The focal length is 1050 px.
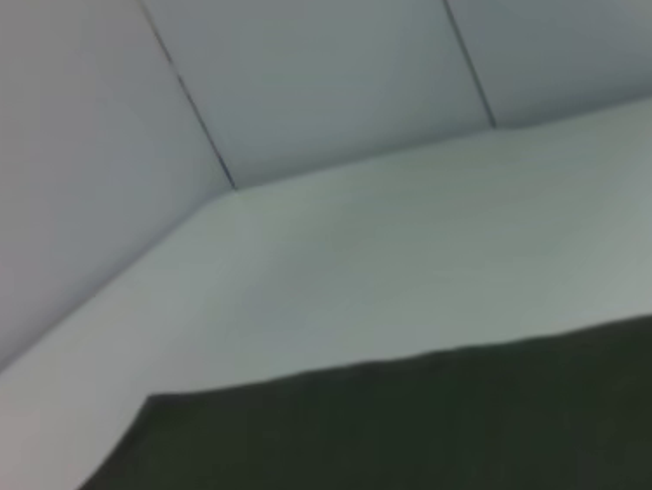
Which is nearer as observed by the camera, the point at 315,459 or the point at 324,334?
the point at 315,459

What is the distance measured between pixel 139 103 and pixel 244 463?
2.176ft

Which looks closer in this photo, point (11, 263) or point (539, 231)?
point (539, 231)

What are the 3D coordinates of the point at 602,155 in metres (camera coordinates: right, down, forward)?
(0.230, -0.074, 0.864)

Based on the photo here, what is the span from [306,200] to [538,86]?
27.5 cm

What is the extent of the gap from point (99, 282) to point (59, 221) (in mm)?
82

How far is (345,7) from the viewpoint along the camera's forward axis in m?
1.084

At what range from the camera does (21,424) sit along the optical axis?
0.902 metres

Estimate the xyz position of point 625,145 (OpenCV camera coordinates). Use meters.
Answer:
(0.248, -0.083, 0.862)

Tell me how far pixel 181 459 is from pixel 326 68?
55.7 centimetres

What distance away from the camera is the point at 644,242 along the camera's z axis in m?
0.685

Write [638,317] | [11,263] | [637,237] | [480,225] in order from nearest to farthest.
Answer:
[638,317], [637,237], [480,225], [11,263]

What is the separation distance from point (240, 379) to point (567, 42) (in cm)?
45.4

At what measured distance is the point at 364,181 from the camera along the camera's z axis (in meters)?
1.101

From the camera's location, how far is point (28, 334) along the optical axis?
1.098m

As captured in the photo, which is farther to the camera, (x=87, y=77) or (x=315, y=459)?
(x=87, y=77)

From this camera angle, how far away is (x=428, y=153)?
1.092 metres

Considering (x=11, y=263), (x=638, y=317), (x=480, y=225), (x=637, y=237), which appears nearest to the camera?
(x=638, y=317)

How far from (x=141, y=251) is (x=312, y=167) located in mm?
217

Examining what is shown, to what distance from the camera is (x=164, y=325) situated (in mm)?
967

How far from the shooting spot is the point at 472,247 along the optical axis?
2.652ft

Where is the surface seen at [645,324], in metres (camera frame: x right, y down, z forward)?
(0.181, 0.045, 0.589)

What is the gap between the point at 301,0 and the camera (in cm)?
110.9
